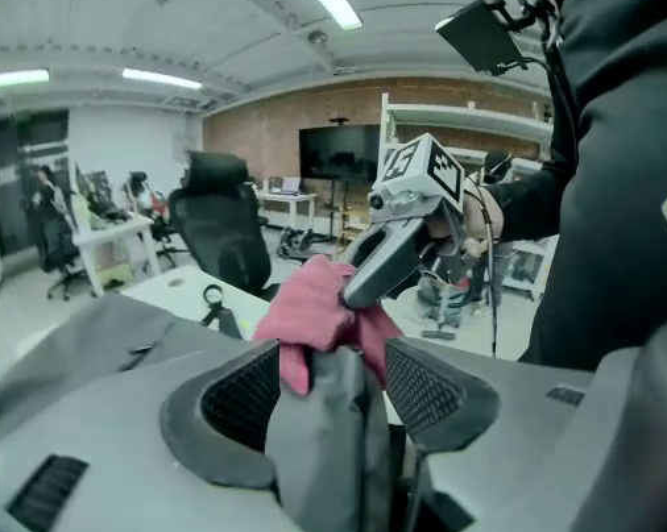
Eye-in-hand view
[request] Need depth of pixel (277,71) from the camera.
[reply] About 257.0 centimeters
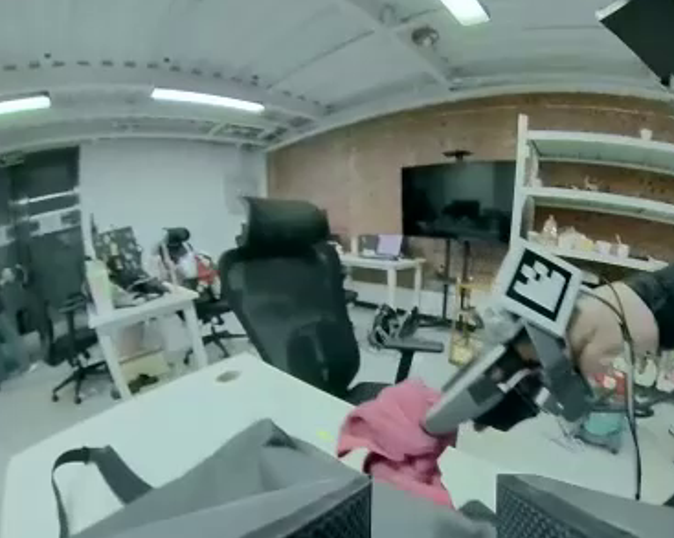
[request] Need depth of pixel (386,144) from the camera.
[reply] About 369.0 centimeters
